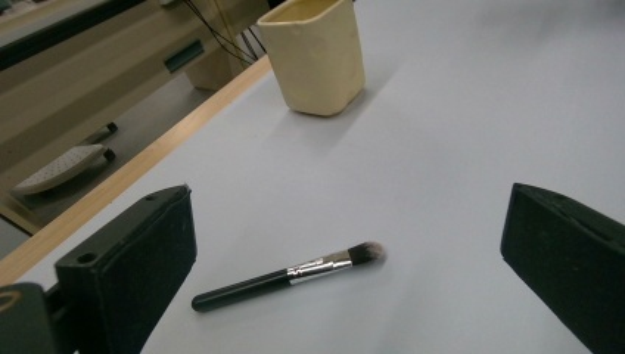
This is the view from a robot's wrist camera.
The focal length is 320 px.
1. Locate the cream cup with one point.
(316, 56)
